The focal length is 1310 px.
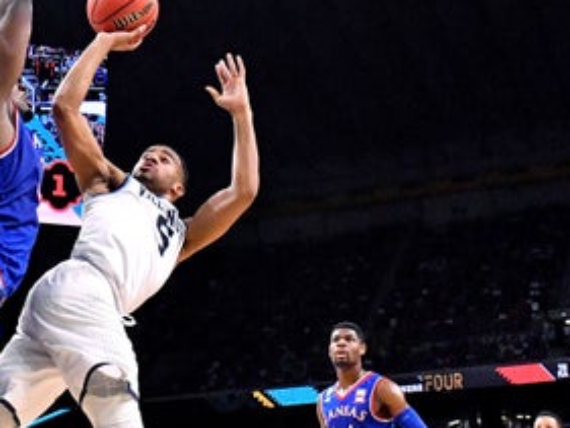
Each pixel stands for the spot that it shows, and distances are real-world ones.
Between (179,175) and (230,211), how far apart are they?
25 centimetres

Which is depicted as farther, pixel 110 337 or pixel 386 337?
pixel 386 337

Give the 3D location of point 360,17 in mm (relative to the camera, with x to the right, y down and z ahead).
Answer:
(1528, -4059, 27598)

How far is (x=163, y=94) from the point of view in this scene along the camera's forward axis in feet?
97.5

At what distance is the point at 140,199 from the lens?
4.93m

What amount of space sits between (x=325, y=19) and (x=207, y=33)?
8.07 ft

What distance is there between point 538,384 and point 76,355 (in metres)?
25.1

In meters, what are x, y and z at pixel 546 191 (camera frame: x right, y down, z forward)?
(6.36, -0.53, 32.95)

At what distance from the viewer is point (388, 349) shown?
1166 inches

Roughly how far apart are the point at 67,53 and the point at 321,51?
5.77 metres

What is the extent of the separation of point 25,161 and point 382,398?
3780mm

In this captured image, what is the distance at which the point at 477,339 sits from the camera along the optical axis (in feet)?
95.3

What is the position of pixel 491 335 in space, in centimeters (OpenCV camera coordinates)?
(448, 266, 2910)

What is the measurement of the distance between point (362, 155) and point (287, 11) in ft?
22.4

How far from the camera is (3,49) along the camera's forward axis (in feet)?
14.2

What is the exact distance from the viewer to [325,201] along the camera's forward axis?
3391 cm

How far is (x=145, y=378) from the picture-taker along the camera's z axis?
3165cm

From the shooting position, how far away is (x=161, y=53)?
1125 inches

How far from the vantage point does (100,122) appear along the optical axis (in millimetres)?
25003

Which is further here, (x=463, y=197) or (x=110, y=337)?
(x=463, y=197)
